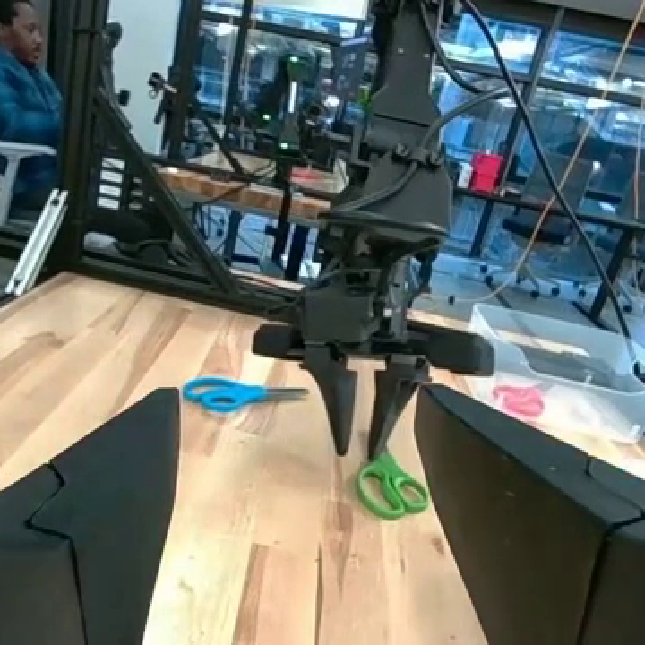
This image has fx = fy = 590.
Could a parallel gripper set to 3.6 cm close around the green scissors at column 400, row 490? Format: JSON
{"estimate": false}

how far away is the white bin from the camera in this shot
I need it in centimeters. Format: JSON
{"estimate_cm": 73.8}

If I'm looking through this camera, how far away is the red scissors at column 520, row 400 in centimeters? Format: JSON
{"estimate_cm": 62.1}

